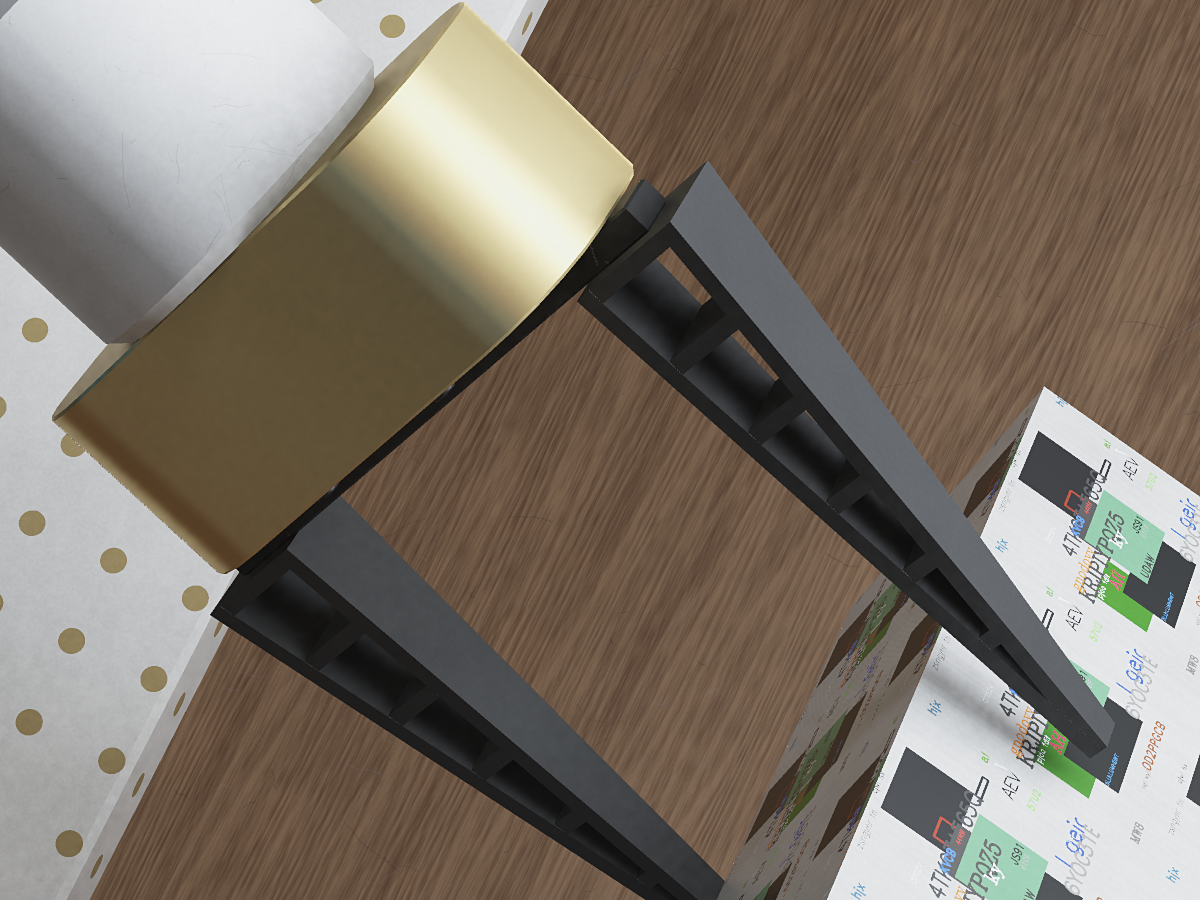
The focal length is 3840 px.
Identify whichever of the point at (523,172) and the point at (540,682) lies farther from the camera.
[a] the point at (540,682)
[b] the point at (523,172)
a
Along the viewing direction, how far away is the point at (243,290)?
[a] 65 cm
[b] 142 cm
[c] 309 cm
a
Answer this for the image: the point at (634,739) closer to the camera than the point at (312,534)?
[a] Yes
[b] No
b
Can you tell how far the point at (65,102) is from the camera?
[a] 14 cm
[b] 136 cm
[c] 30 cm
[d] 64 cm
d
